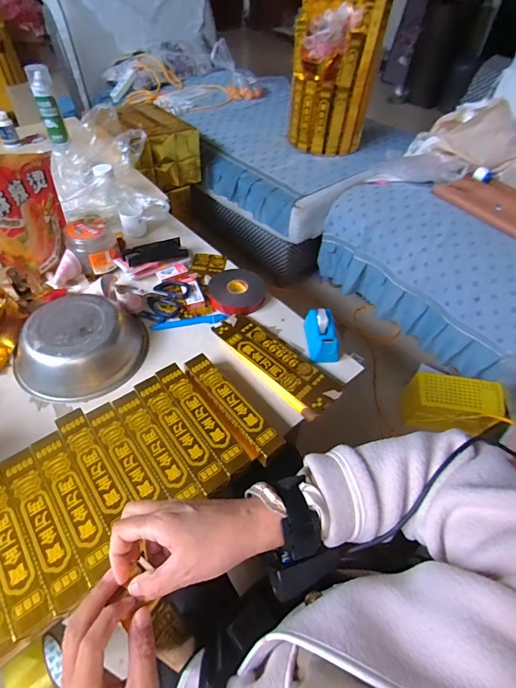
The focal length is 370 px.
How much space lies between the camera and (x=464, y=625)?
0.742ft

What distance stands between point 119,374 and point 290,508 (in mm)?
483

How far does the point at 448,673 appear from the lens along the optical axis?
0.217 meters

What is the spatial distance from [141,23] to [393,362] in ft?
7.288

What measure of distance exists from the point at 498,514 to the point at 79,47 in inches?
102.16

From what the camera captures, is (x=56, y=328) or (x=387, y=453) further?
(x=56, y=328)

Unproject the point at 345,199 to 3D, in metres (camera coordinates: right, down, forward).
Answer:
(0.322, -0.531, 1.339)

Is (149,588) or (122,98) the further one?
(122,98)

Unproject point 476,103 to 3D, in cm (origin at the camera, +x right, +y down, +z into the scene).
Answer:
(76.7, -84.5, 128.2)

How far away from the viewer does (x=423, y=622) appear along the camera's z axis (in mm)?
255

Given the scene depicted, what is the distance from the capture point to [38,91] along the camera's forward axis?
115.0 centimetres

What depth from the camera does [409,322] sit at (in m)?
1.312

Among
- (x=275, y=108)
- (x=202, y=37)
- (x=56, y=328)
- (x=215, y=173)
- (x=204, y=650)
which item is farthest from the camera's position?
(x=202, y=37)

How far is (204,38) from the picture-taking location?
2203 millimetres

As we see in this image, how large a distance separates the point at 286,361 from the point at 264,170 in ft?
3.222

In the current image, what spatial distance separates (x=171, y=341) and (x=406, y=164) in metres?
1.175

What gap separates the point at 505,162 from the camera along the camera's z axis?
1288 mm

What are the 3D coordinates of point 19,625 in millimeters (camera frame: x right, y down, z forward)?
(-276, 326, 424)

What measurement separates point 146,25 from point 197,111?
81.6 cm

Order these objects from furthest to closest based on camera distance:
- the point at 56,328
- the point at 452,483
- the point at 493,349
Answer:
the point at 493,349 → the point at 56,328 → the point at 452,483

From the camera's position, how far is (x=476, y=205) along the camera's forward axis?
1.195 metres

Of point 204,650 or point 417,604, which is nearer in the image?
point 417,604

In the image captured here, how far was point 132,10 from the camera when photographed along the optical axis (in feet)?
6.356
